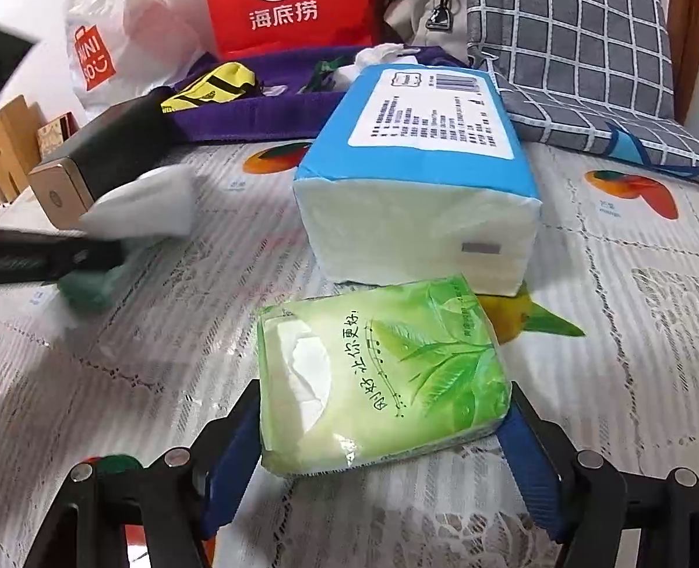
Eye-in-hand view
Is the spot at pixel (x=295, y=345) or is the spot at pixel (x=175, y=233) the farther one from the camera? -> The spot at pixel (x=175, y=233)
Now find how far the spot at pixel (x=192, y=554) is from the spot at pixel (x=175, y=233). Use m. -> ~0.181 metres
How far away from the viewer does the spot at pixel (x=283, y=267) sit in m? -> ~0.173 metres
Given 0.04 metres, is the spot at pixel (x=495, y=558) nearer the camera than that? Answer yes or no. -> No
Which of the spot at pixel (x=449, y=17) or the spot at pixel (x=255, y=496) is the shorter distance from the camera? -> The spot at pixel (x=255, y=496)
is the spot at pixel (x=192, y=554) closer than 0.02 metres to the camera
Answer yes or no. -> No
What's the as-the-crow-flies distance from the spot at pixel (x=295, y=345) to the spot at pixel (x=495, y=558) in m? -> ~0.092 metres
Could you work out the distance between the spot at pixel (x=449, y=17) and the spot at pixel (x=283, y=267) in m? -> ~0.375 metres
